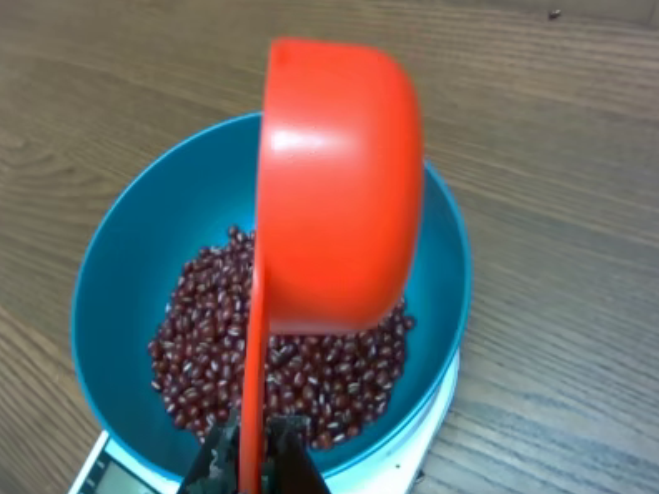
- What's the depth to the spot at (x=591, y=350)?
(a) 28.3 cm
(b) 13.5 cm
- a
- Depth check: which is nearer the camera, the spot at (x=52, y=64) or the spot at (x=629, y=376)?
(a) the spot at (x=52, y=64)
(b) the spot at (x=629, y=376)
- b
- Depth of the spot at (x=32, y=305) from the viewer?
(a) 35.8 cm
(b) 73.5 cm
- a
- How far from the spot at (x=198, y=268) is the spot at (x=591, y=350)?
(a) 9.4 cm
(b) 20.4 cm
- b
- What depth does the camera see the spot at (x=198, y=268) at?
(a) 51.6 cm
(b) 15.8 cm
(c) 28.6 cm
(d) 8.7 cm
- c
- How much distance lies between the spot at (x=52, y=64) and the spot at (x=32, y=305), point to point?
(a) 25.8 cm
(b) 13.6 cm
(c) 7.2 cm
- a
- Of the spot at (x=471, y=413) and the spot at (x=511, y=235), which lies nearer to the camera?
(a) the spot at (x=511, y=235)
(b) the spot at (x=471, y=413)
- b
